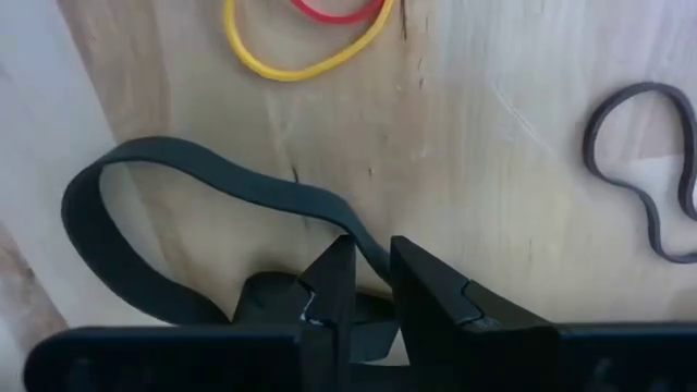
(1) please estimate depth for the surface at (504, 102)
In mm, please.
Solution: About 98 millimetres from the camera.
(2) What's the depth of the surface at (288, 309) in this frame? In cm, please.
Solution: Estimated at 6.2 centimetres.
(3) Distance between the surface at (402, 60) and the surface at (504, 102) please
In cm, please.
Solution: About 3.1 centimetres apart.
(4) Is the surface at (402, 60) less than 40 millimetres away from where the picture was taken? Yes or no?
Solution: No.
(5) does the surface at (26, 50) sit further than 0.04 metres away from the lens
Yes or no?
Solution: Yes.
